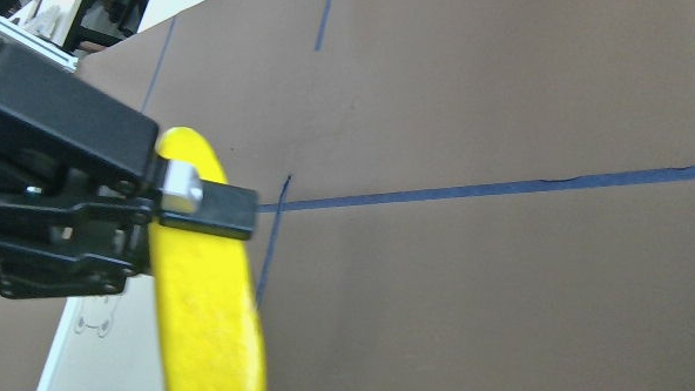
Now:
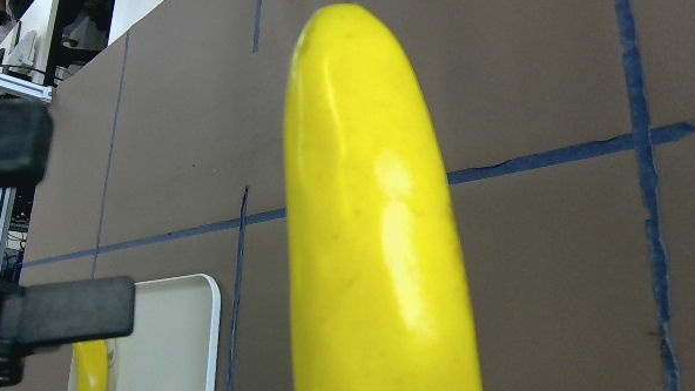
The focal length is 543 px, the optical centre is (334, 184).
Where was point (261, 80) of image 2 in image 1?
[319, 77]
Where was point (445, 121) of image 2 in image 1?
[516, 135]
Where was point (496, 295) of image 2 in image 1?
[553, 299]
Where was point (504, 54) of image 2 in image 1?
[584, 81]
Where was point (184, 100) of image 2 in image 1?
[230, 87]
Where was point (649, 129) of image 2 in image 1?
out of view
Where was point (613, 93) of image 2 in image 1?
[692, 127]
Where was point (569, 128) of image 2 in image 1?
[646, 154]
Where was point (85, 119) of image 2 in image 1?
[111, 93]
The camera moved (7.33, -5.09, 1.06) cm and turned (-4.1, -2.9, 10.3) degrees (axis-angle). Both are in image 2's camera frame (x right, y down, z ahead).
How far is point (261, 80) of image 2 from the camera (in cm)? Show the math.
Match in image 1: (319, 77)
Lens distortion: small
Without the rotation = (319, 77) rotated by (4.1, 2.9, -10.3) degrees = (324, 38)
Shift in x = 324 - 261 = 63 px
Pixels from centre = 324 - 334 = -10 px
Depth = (focal length × move right - pixels from centre × move ahead) / shift = (543 × 7.33 - (-10) × 1.06) / 63 = (3980.19 - (-10.6)) / 63 = 3990.79 / 63 = 63.3 cm
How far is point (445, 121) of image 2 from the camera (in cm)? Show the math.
Match in image 1: (516, 135)
Lens distortion: small
Without the rotation = (516, 135) rotated by (4.1, 2.9, -10.3) degrees = (534, 59)
Shift in x = 534 - 445 = 89 px
Pixels from centre = 534 - 334 = 200 px
Depth = (focal length × move right - pixels from centre × move ahead) / shift = (543 × 7.33 - 200 × 1.06) / 89 = (3980.19 - 212) / 89 = 3768.19 / 89 = 42.3 cm
